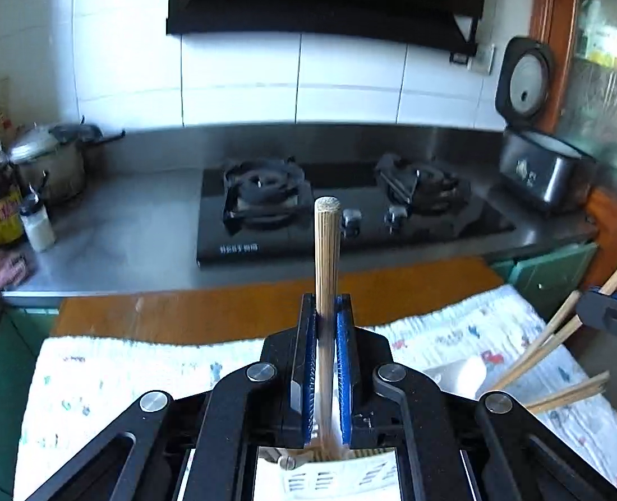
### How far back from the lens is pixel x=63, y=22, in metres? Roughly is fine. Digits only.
0.61

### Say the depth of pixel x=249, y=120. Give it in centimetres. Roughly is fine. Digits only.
93

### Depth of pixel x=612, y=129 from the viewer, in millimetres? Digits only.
739

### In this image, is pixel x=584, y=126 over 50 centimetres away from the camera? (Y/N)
Y.

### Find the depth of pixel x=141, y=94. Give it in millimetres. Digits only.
805

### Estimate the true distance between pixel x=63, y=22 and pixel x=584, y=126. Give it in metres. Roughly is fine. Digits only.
1.67

